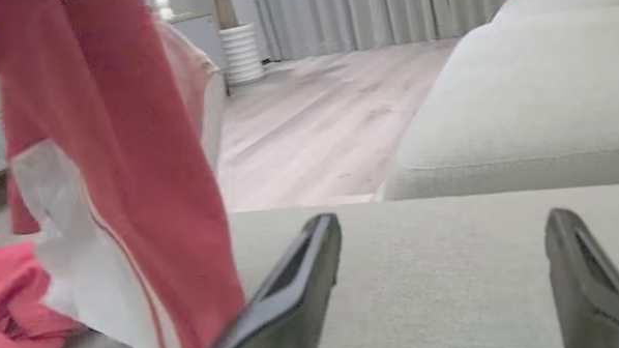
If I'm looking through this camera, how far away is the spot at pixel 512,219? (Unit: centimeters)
36.5 centimeters

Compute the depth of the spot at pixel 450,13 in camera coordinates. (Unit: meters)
3.542 meters

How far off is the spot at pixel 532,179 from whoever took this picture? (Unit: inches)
22.1 inches

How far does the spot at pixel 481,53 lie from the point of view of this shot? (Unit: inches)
40.6 inches

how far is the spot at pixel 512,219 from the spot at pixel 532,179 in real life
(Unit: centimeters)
22.6 centimeters

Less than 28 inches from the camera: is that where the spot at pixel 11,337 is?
Yep

